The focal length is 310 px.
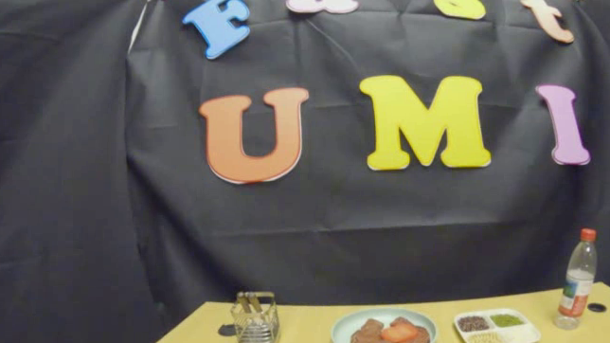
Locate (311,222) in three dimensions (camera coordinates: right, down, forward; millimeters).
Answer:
(16, 155, 810)

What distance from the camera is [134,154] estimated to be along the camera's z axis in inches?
32.37

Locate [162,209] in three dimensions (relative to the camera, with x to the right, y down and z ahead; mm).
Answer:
(-425, 110, 834)

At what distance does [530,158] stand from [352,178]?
1.834 feet

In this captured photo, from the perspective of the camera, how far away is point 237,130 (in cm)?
86.8

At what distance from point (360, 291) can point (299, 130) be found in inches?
21.29

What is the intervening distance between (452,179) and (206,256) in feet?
2.427

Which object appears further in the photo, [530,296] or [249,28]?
[249,28]

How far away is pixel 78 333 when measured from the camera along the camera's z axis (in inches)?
19.12

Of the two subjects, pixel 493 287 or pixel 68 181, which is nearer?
pixel 68 181

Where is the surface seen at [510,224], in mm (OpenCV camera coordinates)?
(595, 142, 731)

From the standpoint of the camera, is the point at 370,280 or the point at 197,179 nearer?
the point at 370,280

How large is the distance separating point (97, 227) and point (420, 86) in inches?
39.30

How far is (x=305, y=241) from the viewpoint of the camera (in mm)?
804

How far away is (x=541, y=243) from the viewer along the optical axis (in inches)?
27.86

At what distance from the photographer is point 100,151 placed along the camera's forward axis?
734 mm

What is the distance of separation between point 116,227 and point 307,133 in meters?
0.616

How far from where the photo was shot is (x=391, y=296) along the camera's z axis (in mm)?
753

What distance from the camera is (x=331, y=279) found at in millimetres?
781

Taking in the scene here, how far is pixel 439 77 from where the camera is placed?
81.6cm

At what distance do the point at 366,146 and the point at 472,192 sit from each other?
333 millimetres
